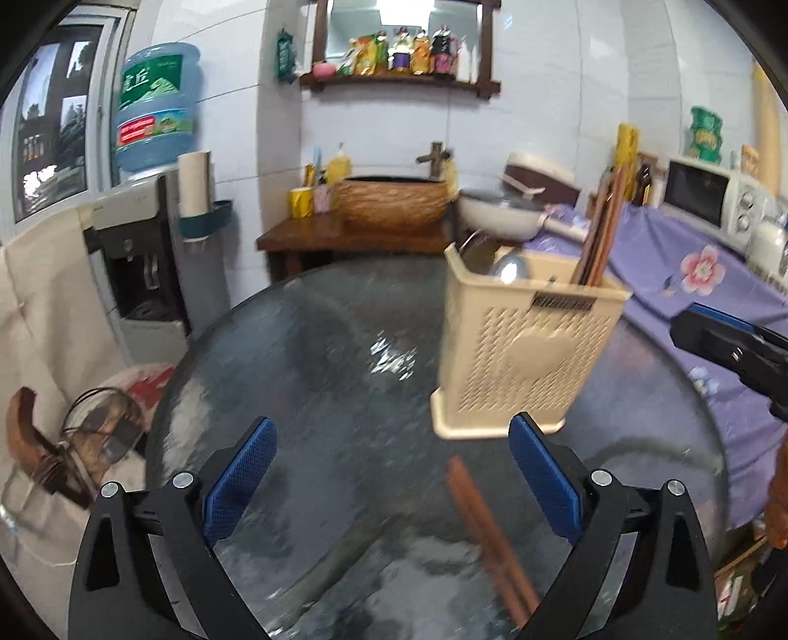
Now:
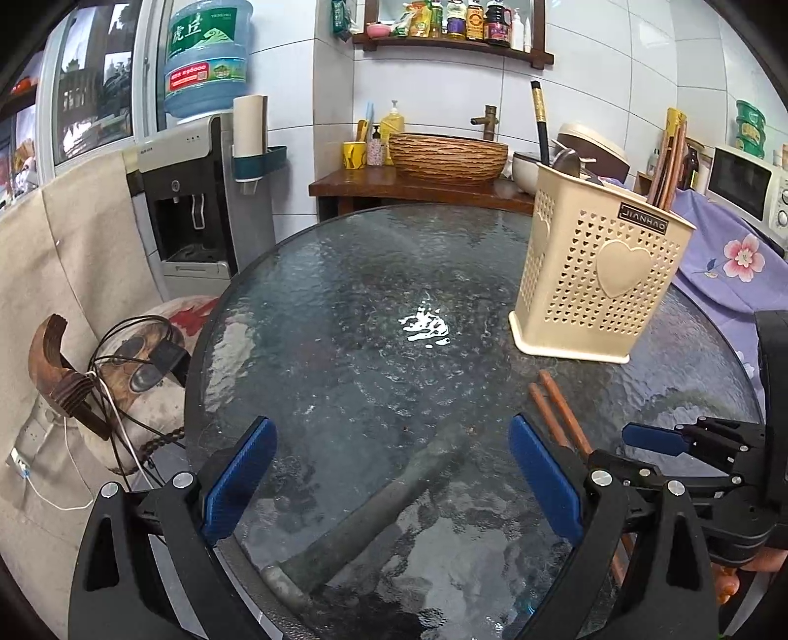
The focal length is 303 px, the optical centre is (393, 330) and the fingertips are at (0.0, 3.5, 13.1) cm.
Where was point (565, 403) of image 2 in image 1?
[476, 490]
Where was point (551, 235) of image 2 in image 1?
[458, 336]
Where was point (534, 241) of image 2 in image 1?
[449, 331]
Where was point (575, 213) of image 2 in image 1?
[481, 313]
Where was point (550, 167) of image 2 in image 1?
[458, 253]
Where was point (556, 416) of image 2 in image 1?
[467, 503]
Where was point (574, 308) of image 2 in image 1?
[491, 396]
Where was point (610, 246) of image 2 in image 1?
[523, 338]
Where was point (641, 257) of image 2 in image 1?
[563, 340]
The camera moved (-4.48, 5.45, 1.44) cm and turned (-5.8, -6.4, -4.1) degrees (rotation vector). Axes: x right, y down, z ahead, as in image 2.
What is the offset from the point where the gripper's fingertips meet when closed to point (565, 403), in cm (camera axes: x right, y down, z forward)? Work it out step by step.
In image 1: (476, 490)
Lens distortion: too large to triangulate
Depth ≈ 19.9 cm
Right of the camera ≈ 13.1 cm
Down from the camera ≈ 5.5 cm
Offset = (right, down, depth) - fingertips = (13.1, 5.5, 19.9) - (0.0, 3.5, 13.1) = (13.1, 2.0, 6.8) cm
Between the fingers? no
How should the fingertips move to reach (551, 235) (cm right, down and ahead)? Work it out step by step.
In image 1: (458, 336)
Lens distortion: too large to triangulate
Depth ≈ 18.7 cm
Right of the camera ≈ 11.3 cm
Down from the camera ≈ -6.8 cm
Offset = (right, down, depth) - fingertips = (11.3, -6.8, 18.7) - (0.0, 3.5, 13.1) = (11.3, -10.3, 5.6) cm
Between the fingers? no
